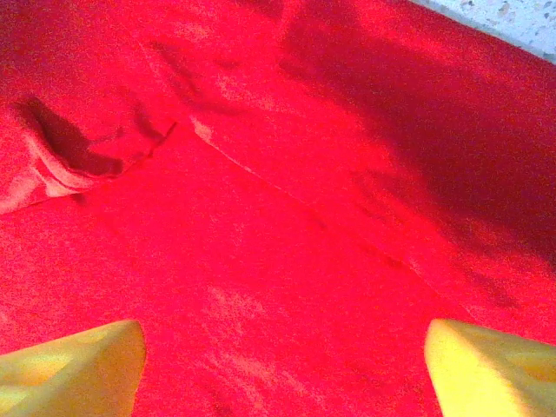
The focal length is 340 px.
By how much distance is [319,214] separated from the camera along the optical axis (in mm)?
161

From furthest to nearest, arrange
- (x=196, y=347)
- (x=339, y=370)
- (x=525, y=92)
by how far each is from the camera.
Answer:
(x=196, y=347) → (x=339, y=370) → (x=525, y=92)

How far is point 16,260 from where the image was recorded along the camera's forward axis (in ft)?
0.686

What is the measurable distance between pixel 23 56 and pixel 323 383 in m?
0.243

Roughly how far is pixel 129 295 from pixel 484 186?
0.614 feet

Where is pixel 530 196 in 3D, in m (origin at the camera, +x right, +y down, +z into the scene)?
(0.096, -0.006, 0.128)

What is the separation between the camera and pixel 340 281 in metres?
0.161

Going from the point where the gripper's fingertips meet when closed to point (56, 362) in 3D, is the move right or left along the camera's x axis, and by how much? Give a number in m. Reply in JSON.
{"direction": "left", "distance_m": 0.049}

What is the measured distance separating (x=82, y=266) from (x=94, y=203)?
0.128ft

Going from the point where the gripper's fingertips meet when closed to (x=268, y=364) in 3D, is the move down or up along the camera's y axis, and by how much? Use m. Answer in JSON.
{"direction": "down", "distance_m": 0.045}

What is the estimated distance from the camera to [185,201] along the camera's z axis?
0.596 ft

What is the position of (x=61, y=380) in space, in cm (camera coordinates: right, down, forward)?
(-4.1, 3.1, 6.3)

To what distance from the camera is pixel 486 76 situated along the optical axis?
0.424 ft

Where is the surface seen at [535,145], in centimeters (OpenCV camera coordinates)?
(9.6, -2.5, 12.7)

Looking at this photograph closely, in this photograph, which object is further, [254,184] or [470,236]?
[254,184]

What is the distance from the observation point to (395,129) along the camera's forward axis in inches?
5.31

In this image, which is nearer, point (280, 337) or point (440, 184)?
point (440, 184)

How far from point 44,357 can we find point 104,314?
0.142 meters

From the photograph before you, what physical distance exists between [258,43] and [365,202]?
8.3cm

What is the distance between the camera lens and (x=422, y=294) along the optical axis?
0.151m

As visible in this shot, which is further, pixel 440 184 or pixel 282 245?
pixel 282 245

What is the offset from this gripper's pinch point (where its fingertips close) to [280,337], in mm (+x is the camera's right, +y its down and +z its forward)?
(-1, 29, 80)

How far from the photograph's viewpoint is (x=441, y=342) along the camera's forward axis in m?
0.085

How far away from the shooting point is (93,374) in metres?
0.071

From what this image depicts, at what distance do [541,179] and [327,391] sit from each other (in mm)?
133

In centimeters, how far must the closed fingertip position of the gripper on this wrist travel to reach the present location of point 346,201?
7.6

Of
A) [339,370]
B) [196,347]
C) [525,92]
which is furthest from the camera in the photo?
[196,347]
